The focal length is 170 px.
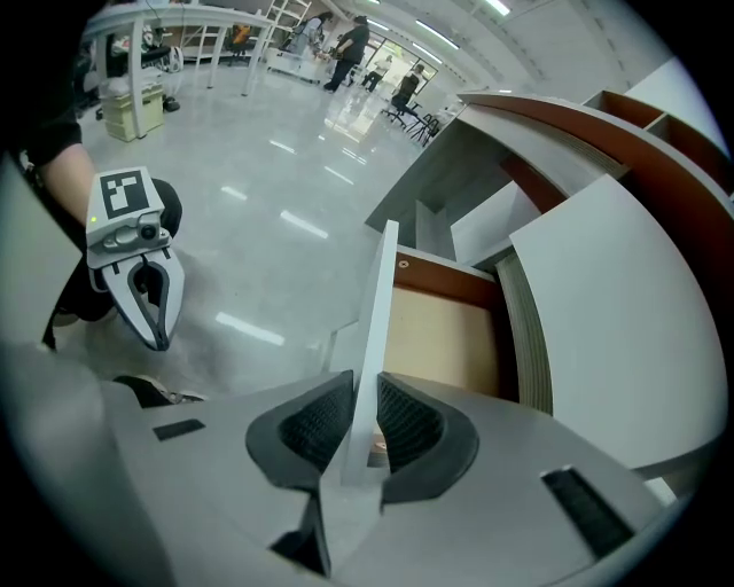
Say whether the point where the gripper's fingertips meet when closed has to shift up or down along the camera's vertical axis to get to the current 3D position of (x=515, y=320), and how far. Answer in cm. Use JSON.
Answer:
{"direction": "up", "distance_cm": 2.3}

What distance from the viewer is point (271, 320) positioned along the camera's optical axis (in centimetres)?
50.3

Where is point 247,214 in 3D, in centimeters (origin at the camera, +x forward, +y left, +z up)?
(59.1, 48.4, 29.7)

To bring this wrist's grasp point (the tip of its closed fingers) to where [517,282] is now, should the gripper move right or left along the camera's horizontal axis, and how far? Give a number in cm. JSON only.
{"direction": "right", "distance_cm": 15.4}

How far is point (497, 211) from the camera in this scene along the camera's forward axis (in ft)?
2.040

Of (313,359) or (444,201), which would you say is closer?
(313,359)

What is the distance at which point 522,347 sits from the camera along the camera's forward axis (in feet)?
0.377

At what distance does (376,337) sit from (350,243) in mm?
724

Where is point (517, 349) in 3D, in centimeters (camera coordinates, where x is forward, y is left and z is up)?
(12.0, -13.3, -5.4)

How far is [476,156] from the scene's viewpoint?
1.631ft

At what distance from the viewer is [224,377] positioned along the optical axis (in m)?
0.372

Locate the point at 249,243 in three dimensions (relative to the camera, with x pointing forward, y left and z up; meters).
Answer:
(0.557, 0.431, 0.164)

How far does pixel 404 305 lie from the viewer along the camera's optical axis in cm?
19.5

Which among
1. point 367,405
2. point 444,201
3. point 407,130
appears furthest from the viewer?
point 407,130

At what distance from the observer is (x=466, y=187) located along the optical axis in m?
0.616

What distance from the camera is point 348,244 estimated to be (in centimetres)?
78.2

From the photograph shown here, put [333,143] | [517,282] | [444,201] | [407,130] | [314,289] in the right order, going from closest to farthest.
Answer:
[517,282], [314,289], [444,201], [333,143], [407,130]

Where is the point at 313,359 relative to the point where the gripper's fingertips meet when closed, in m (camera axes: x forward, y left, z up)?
(0.414, 0.163, -0.176)

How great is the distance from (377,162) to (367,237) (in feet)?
3.368

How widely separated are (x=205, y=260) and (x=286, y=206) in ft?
1.335

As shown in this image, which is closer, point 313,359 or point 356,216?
point 313,359

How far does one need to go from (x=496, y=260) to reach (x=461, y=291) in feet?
0.178

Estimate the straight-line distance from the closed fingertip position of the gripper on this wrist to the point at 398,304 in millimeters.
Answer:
103

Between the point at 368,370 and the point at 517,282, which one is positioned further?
the point at 517,282

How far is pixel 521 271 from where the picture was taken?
13.5 centimetres

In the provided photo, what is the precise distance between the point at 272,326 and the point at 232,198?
1.892 ft

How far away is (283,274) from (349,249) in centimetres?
31.5
